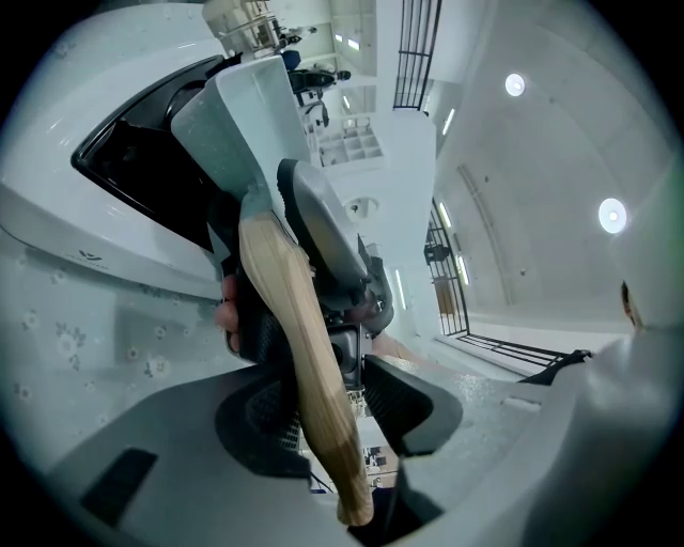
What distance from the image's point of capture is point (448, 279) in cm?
389.5

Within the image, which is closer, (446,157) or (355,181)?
(355,181)

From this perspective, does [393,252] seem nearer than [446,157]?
Yes

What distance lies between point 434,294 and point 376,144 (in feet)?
12.167

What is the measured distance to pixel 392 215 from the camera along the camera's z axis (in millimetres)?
2553

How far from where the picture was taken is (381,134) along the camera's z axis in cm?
264.1

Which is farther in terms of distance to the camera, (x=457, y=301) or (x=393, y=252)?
(x=457, y=301)

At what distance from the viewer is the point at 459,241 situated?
6026 mm

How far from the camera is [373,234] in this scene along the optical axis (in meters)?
2.575

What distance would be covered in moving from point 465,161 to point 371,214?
209.36 inches

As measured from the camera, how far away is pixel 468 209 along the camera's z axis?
4.991 meters

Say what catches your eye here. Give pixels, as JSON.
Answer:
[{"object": "black railing", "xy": [418, 53]}]

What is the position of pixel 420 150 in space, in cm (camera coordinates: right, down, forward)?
(158.9, -251.8, 257.0)

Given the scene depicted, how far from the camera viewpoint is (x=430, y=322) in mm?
3883

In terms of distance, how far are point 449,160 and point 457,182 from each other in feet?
3.110

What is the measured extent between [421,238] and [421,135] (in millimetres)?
2428

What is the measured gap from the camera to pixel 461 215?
5453 millimetres

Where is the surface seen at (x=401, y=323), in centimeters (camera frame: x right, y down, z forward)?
(177.9, 140.7, 452.0)
